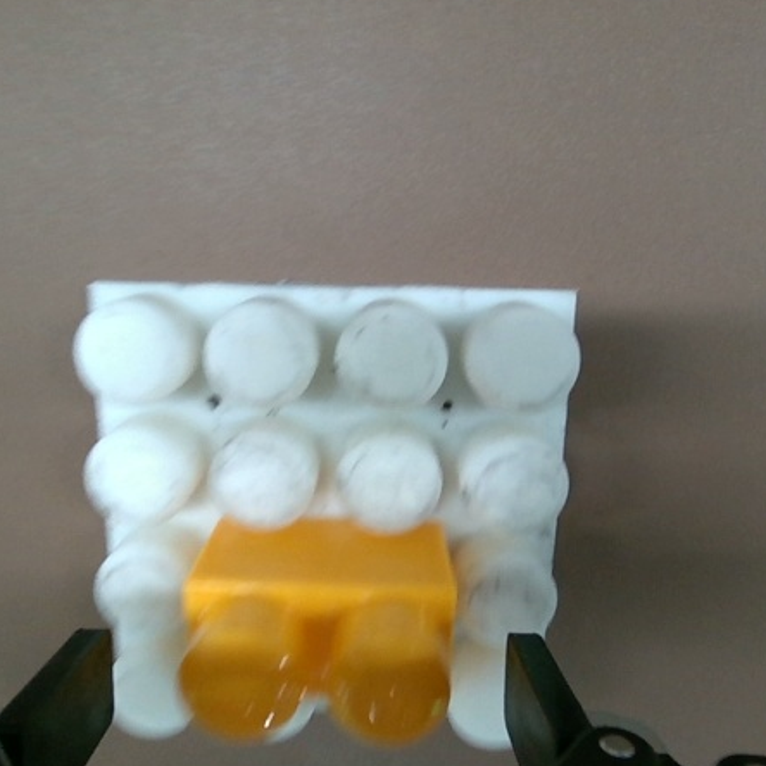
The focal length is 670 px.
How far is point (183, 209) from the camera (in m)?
0.178
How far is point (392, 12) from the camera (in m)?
0.164
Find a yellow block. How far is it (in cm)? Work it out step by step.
Location: (320, 639)
Edges: (186, 626), (452, 633)
Size in pixels = sqrt((452 - 186)^2 + (633 - 626)^2) = 266 px
True size ≈ 6.1 cm
Distance from the camera = focal length * true size / size in pixels = 670 * 6.1 / 266 = 15.4 cm
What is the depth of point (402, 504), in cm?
17.0
